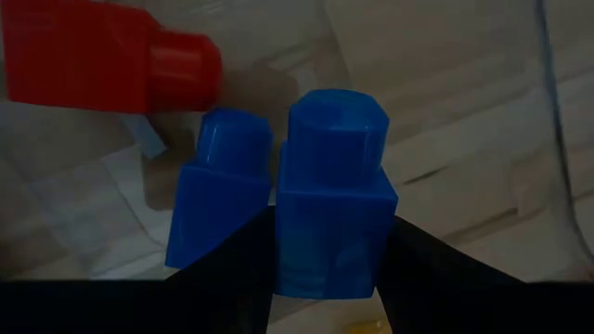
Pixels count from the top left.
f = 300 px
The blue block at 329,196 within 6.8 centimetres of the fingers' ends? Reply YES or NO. YES.
